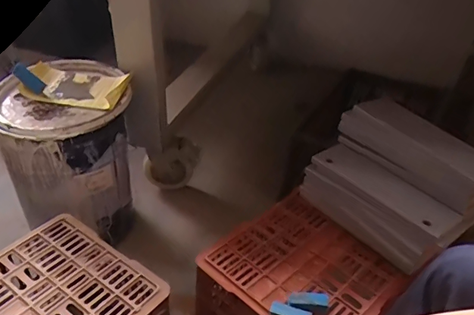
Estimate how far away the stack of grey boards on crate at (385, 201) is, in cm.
82.5
